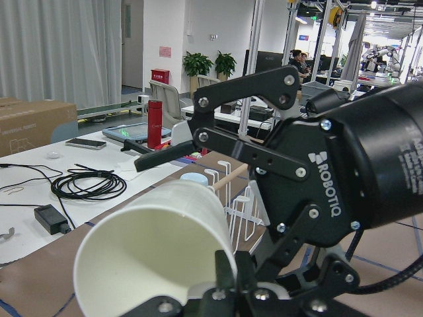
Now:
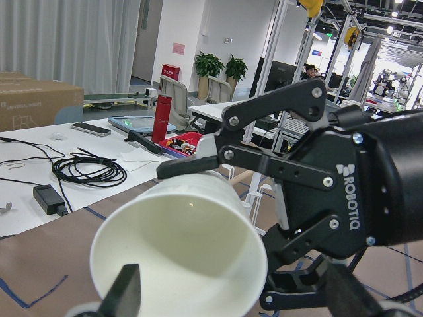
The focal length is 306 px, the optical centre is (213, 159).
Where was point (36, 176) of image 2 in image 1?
[36, 197]
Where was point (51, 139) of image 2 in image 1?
[48, 158]
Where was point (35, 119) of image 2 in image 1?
[31, 140]
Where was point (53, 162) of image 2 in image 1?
[51, 181]
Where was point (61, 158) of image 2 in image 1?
[59, 176]
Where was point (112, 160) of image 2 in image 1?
[110, 172]
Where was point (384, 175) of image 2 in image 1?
moved
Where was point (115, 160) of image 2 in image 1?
[113, 171]
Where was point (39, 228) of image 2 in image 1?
[43, 249]
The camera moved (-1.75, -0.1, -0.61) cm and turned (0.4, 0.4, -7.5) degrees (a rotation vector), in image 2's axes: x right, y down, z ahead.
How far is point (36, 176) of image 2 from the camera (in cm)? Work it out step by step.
Same point in image 1: (36, 197)
Lens distortion: small
Without the rotation = (36, 197) rotated by (-0.4, -0.4, 7.5) degrees = (29, 176)
Disparity in x = 29 - 36 = -7 px, too small to triangulate
Depth by eye: about 93.5 cm
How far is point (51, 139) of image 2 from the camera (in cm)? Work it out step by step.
Same point in image 1: (48, 158)
Lens distortion: small
Without the rotation = (48, 158) rotated by (-0.4, -0.4, 7.5) degrees = (47, 138)
Disparity in x = 47 - 51 = -4 px, too small to triangulate
Depth by eye: about 121.3 cm
